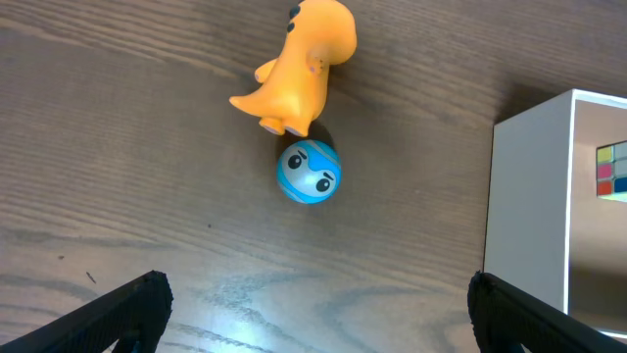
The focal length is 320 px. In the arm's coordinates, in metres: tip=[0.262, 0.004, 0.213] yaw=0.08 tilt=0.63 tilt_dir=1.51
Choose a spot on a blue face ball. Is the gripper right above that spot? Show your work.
Blue face ball: pixel (310, 170)
Spot straight below the gripper: (290, 249)
Gap right in the image ~ 0.013 m
Gap up in the image ~ 0.068 m
Image right, in the arm's axes = (cos(yaw), sin(yaw)) = (cos(0.08), sin(0.08)) = (0.997, 0.080)
Image up, in the arm's axes = (-sin(yaw), cos(yaw)) = (-0.080, 0.997)
Move = gap right * image right + gap up * image up = 0.013 * (0.997, 0.080) + 0.068 * (-0.080, 0.997) = (0.008, 0.069) m
New position = tip + move = (0.262, 0.004) + (0.008, 0.069) = (0.270, 0.073) m
Length of the move = sqrt(0.008**2 + 0.069**2) = 0.069 m
Lined up (within 0.02 m)? 0.069 >= 0.02, so no
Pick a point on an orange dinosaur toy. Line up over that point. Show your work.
Orange dinosaur toy: pixel (288, 99)
Spot straight below the gripper: (290, 249)
Gap right in the image ~ -0.006 m
Gap up in the image ~ 0.130 m
Image right, in the arm's axes = (cos(yaw), sin(yaw)) = (cos(0.08), sin(0.08)) = (0.997, 0.080)
Image up, in the arm's axes = (-sin(yaw), cos(yaw)) = (-0.080, 0.997)
Move = gap right * image right + gap up * image up = -0.006 * (0.997, 0.080) + 0.130 * (-0.080, 0.997) = (-0.016, 0.129) m
New position = tip + move = (0.262, 0.004) + (-0.016, 0.129) = (0.246, 0.133) m
Length of the move = sqrt((-0.016)**2 + 0.129**2) = 0.130 m
Lined up before moving (within 0.02 m)? 0.130 >= 0.02, so no
